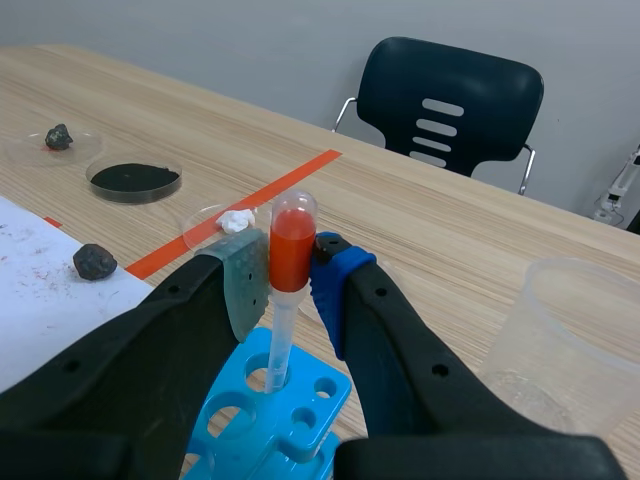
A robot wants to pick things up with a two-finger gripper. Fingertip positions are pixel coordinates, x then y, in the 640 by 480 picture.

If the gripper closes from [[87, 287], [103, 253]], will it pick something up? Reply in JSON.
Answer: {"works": true}

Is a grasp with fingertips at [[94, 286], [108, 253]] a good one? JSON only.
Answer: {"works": true}

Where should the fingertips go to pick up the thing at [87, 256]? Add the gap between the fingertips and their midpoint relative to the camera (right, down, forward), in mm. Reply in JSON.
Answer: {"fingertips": [[59, 254], [135, 281]], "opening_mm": 67, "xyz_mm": [-168, 22, 284]}

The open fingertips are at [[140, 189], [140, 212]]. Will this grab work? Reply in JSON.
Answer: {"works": true}

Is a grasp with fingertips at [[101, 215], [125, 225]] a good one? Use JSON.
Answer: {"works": false, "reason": "misses"}

